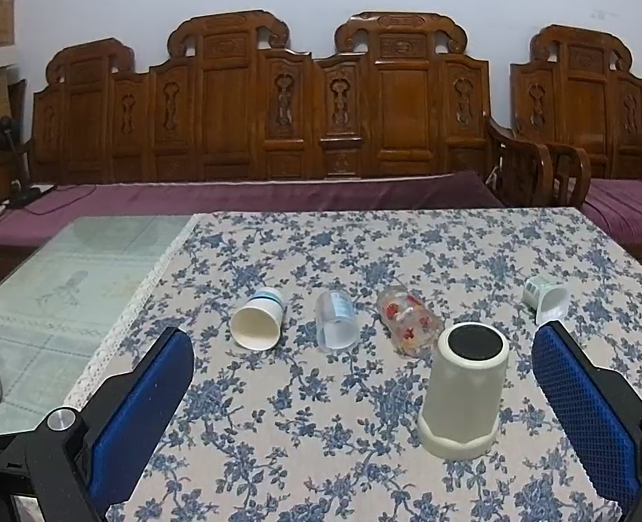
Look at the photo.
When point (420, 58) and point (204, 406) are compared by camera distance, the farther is point (420, 58).
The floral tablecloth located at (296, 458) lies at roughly 423 mm from the camera.
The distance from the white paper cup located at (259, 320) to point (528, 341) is 384 mm.
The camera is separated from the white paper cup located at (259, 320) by 575 mm.
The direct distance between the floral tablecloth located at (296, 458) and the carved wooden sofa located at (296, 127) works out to 1384 mm.
